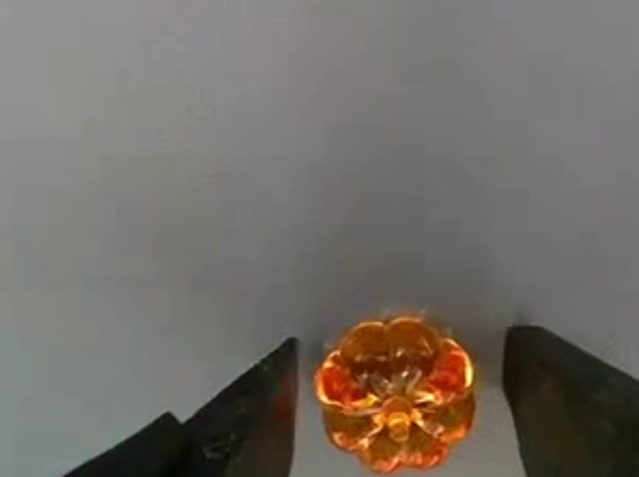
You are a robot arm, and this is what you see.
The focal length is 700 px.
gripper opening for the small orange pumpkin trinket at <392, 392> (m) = 0.021
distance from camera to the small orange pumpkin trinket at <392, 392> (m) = 0.093
